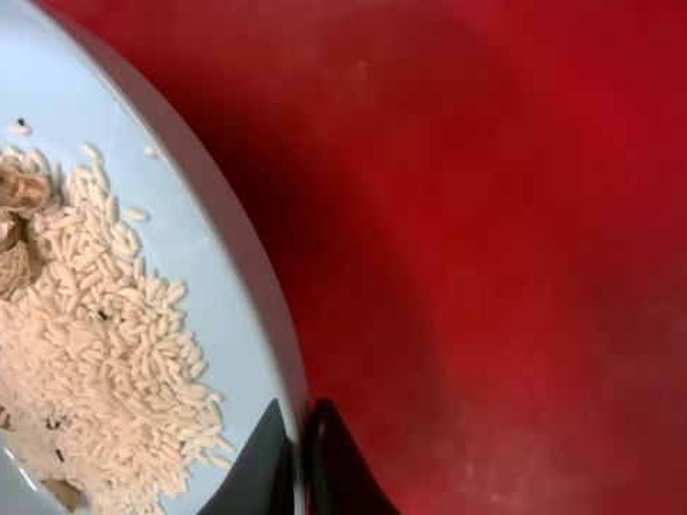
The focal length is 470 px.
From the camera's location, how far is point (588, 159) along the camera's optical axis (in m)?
0.106

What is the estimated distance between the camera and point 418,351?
0.132m

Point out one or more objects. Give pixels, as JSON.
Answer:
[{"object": "plate", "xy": [62, 86]}]

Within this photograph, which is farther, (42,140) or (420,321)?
(420,321)

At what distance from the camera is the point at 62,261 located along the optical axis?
11.5 centimetres

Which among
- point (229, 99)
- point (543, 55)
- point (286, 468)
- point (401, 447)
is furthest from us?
point (401, 447)

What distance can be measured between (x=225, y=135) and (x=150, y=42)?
3.2 centimetres

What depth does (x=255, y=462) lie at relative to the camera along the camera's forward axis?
66 millimetres

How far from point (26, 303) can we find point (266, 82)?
0.090 m

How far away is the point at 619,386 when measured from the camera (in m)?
0.121

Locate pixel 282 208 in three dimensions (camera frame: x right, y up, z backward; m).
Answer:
(-0.017, 0.014, -0.129)

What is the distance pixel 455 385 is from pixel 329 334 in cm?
3.8

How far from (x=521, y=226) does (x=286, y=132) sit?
0.063 meters

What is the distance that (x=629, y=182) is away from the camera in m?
0.106

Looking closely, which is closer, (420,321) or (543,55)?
(543,55)

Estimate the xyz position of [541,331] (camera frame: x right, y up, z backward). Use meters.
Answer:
(0.050, -0.019, -0.121)

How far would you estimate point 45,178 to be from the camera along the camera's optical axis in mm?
109

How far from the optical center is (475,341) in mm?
127
